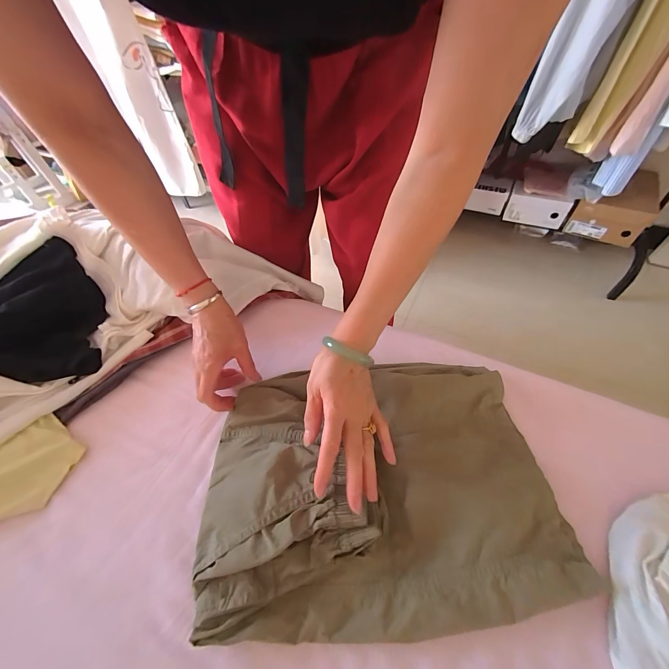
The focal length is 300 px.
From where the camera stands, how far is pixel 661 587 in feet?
0.865

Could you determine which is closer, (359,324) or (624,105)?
(359,324)

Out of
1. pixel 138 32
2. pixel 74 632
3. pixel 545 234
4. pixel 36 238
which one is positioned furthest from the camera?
pixel 545 234

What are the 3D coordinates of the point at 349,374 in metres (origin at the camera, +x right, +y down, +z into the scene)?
(0.016, 0.044, 0.332)

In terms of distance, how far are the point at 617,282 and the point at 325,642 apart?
142.3 cm

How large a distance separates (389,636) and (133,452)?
353 mm

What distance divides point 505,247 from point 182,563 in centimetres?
163.5

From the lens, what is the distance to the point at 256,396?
1.325 ft

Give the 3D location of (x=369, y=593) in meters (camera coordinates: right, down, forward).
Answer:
(0.033, 0.243, 0.281)

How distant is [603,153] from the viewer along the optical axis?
2.695ft

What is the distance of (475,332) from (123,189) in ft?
5.021

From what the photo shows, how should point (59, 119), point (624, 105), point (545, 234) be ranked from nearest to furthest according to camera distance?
point (59, 119) < point (624, 105) < point (545, 234)

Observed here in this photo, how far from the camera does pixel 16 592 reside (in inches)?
11.86

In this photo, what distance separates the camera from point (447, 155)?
258mm

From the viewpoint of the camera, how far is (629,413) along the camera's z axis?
1.404 ft

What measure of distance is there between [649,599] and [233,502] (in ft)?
1.274

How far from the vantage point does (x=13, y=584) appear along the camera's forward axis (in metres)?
0.306

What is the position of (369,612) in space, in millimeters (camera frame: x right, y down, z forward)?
(32, 255, 274)

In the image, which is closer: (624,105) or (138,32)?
(624,105)

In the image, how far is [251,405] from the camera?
0.394m

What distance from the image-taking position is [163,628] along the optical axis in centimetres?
28.9

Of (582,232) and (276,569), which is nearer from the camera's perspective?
(276,569)

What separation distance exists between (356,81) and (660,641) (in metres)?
0.635
